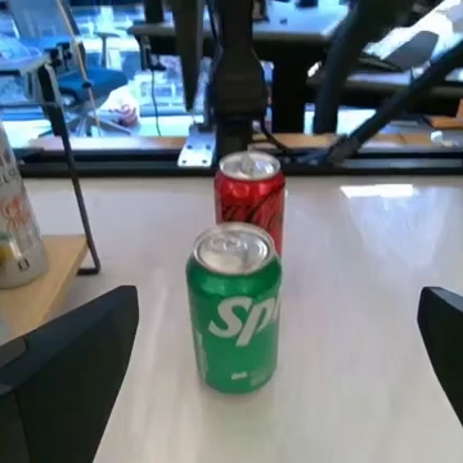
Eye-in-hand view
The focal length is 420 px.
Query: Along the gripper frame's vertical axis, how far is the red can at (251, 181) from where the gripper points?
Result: 2.3 cm down
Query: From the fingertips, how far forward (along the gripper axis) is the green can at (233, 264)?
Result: 14.1 cm
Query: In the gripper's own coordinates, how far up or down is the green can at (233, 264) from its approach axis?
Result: 5.0 cm down
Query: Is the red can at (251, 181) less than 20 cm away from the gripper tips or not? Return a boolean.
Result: false
